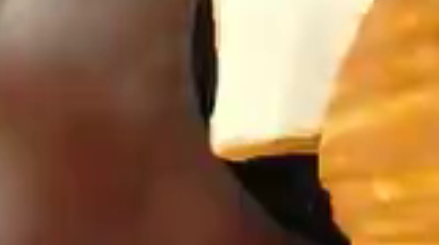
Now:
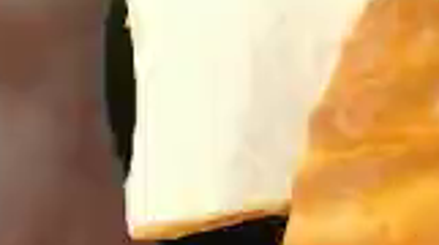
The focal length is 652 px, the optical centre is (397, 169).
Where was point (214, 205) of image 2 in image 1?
[272, 131]
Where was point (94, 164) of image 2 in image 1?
[177, 122]
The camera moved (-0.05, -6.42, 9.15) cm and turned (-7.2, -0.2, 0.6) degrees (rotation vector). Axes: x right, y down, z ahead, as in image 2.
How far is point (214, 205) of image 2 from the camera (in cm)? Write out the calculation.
In image 1: (272, 131)
Lens distortion: small
With the camera's turn undone = (272, 131) rotated by (7.2, 0.2, -0.6) degrees = (272, 49)
Parallax in y = 49 − 205 = -156 px
Pixels from centre = 49 − 169 = -120 px
Depth = (focal length × move down − pixels from centre × move ahead) / parallax = (652 × (-6.42) − (-120) × 9.15) / (-156) = (-4185.84 − (-1098)) / (-156) = -3087.84 / (-156) = 19.8 cm
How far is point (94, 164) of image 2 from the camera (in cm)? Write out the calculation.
In image 1: (177, 122)
Lens distortion: small
With the camera's turn undone = (177, 122) rotated by (7.2, 0.2, -0.6) degrees = (175, 41)
Parallax in y = 41 − 164 = -123 px
Pixels from centre = 41 − 169 = -128 px
Depth = (focal length × move down − pixels from centre × move ahead) / parallax = (652 × (-6.42) − (-128) × 9.15) / (-123) = (-4185.84 − (-1171.2)) / (-123) = -3014.64 / (-123) = 24.5 cm
